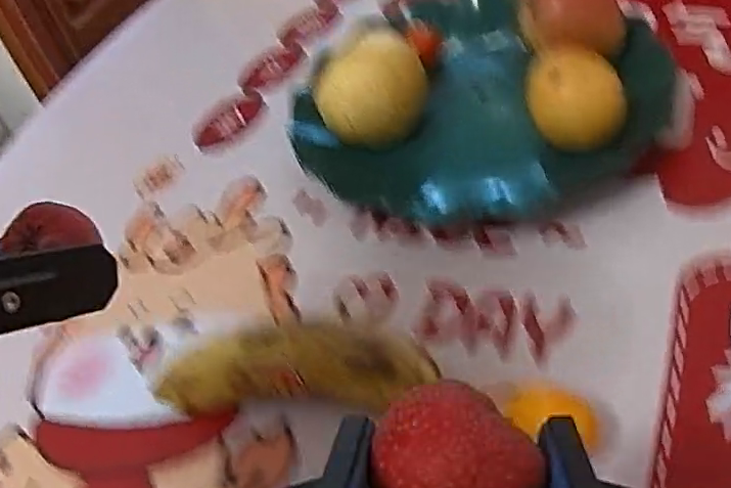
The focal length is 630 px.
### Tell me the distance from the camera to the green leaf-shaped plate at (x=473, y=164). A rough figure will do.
Roughly 35 centimeters from the viewpoint.

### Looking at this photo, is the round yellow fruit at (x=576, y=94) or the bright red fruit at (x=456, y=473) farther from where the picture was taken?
The more distant is the round yellow fruit.

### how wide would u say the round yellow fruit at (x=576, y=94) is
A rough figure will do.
Something like 5 centimeters.

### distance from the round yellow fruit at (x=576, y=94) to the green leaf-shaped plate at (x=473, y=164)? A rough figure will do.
My estimate is 7 centimeters.

